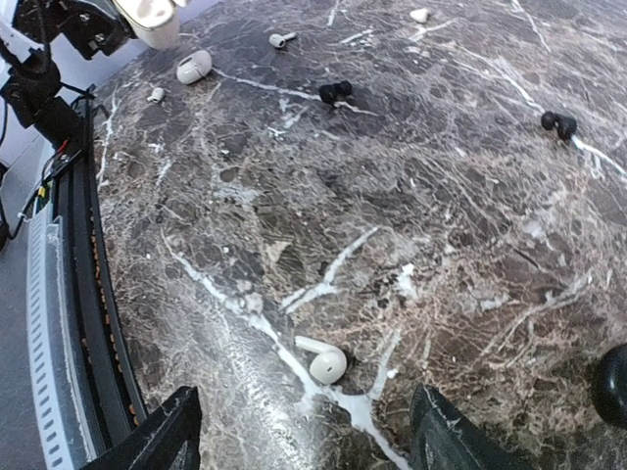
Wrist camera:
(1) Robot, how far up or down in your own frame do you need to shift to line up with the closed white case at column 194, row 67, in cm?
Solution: 12 cm up.
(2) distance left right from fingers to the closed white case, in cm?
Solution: 13 cm left.
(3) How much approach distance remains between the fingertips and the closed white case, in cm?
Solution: 33 cm.
